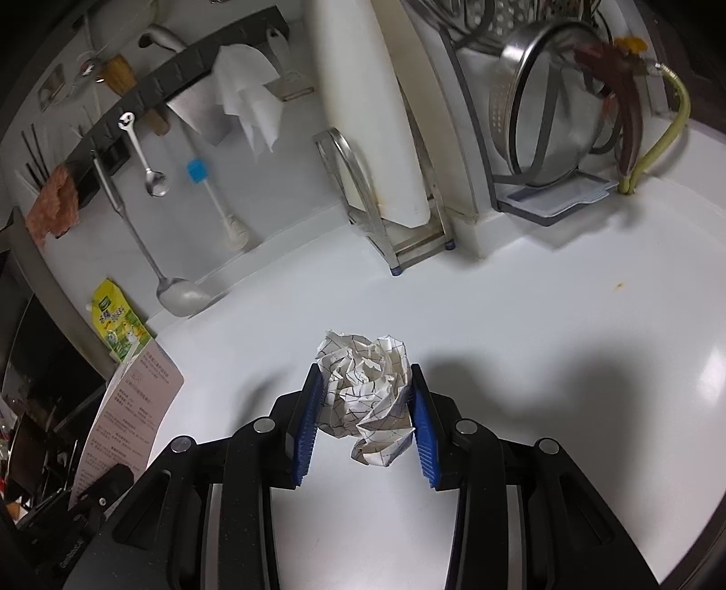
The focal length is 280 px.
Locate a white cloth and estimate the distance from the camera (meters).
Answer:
(247, 105), 0.272 meters

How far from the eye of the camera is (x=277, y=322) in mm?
330

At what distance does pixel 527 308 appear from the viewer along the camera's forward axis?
0.667 feet

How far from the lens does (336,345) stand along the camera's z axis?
0.13 metres

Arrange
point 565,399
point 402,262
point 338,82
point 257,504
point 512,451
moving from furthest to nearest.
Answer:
point 402,262 → point 338,82 → point 565,399 → point 512,451 → point 257,504

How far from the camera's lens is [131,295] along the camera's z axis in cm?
43.6

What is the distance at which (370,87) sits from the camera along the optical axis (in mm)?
153

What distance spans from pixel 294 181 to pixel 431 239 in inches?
10.71

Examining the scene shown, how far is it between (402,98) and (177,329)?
53.0 centimetres

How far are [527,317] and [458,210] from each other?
0.14 meters

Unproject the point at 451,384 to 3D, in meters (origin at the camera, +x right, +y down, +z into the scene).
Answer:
(0.060, 0.052, 0.184)

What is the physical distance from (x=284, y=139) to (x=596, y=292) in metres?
0.46

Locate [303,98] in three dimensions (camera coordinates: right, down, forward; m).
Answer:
(-0.096, -0.330, 0.337)

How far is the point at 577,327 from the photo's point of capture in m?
0.17

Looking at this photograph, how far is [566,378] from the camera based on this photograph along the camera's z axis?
147 mm

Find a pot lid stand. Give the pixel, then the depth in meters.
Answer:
(545,118), 0.132 meters

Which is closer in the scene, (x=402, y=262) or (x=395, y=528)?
(x=395, y=528)

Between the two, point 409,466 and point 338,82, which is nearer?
point 409,466

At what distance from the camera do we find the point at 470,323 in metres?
0.22
